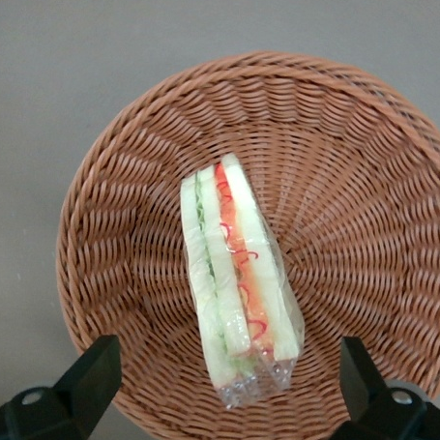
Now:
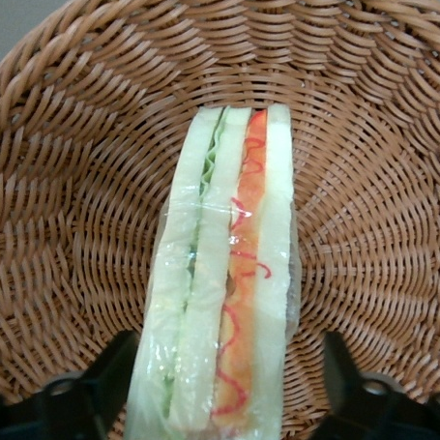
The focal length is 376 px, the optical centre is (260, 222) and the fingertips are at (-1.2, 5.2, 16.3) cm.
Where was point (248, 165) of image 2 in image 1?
[222, 200]
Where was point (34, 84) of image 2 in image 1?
[95, 183]
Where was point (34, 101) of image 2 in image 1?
[96, 193]
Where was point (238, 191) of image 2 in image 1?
[221, 218]
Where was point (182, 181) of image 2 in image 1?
[188, 228]
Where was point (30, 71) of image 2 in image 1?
[92, 175]
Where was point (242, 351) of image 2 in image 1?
[254, 302]
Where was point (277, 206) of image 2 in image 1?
[247, 215]
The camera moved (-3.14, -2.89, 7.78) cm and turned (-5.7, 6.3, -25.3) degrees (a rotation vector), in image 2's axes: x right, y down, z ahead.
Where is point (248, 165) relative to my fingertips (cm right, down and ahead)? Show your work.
In image 1: (222, 200)
Lens distortion: small
Without the rotation = (222, 200) rotated by (5.7, -6.3, 25.3) degrees = (202, 139)
Parallax in x = 202 - 248 = -46 px
Pixels from centre = 202 - 260 = -58 px
Depth = (focal length * move right - pixels from centre * move ahead) / parallax = (376 * (-3.14) - (-58) * 7.78) / (-46) = (-1180.64 - (-451.24)) / (-46) = -729.4 / (-46) = 15.9 cm
Right of the camera = (x - centre x) * depth / focal length = (248 - 260) * 15.9 / 376 = -0.5 cm
Down from the camera = (y - centre y) * depth / focal length = (165 - 222) * 15.9 / 376 = -2.4 cm
Offset = (right, down, depth) - fingertips = (-0.5, -2.4, 15.9) - (-1.2, 5.2, 16.3) = (0.7, -7.6, -0.4) cm
Would the fingertips close on that exact spot? no
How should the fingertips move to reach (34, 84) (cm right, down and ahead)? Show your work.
In image 1: (95, 183)
Lens distortion: too large to triangulate
Depth by eye ~ 16.0 cm
Right of the camera = (x - centre x) * depth / focal length = (34 - 260) * 16.0 / 376 = -9.6 cm
Down from the camera = (y - centre y) * depth / focal length = (84 - 222) * 16.0 / 376 = -5.9 cm
Offset = (right, down, depth) - fingertips = (-9.6, -5.9, 16.0) - (-1.2, 5.2, 16.3) = (-8.4, -11.1, -0.3) cm
Would the fingertips close on that exact spot? no
